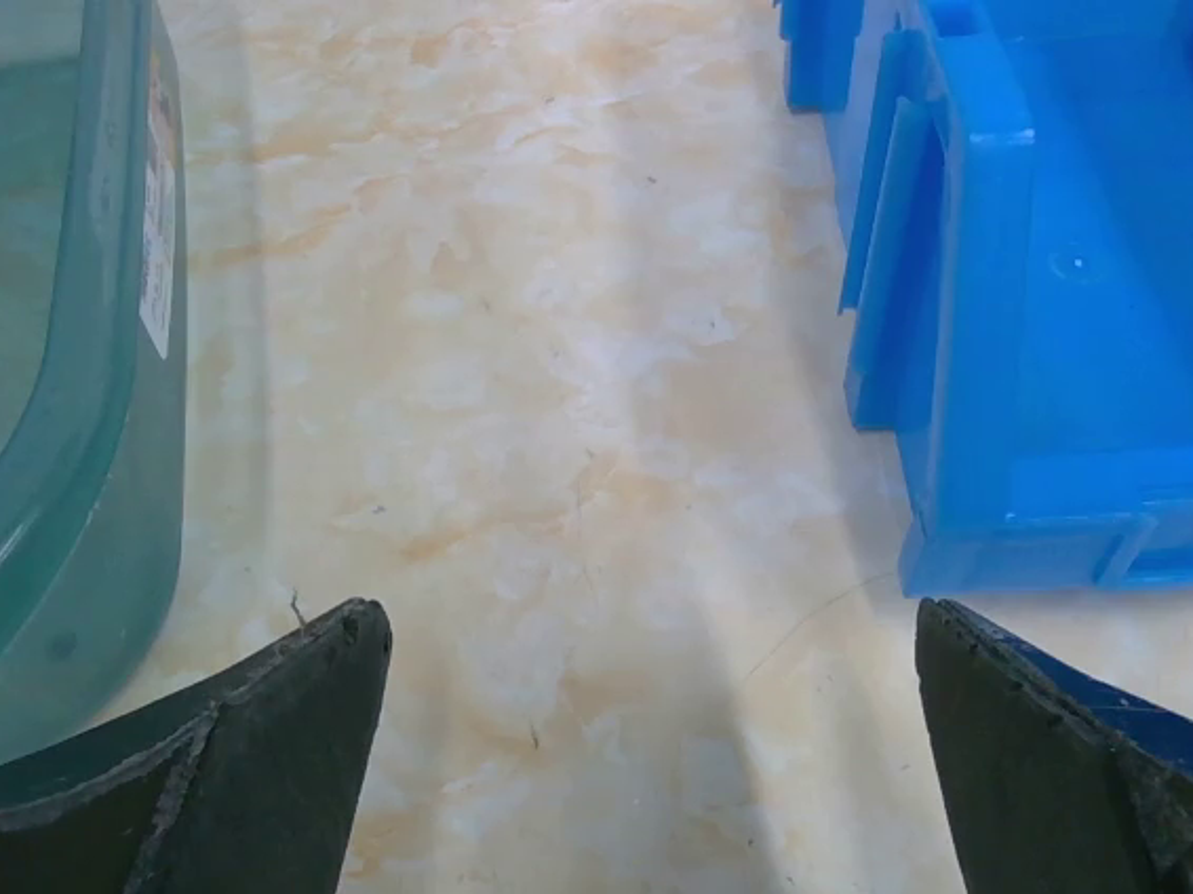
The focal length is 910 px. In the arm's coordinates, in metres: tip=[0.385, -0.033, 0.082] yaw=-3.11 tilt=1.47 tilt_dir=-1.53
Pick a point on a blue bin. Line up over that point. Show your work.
Blue bin: pixel (1181, 195)
Spot straight below the gripper: (673, 756)
Gap right in the picture ≈ 0.160 m
Gap up in the picture ≈ 0.168 m
Picture right, in the arm's axes = (cos(yaw), sin(yaw)) = (cos(-3.11), sin(-3.11)) = (-1.000, -0.032)
Picture up, in the arm's axes = (-sin(yaw), cos(yaw)) = (0.032, -1.000)
Move = gap right · picture right + gap up · picture up = 0.160 · (-1.000, -0.032) + 0.168 · (0.032, -1.000) = (-0.155, -0.173) m
Goal = tip + move = (0.385, -0.033) + (-0.155, -0.173) = (0.230, -0.206) m
Length of the move = √((-0.155)² + (-0.173)²) = 0.232 m
Lined up before moving (within 0.02 m)? 0.232 ≥ 0.02, so no
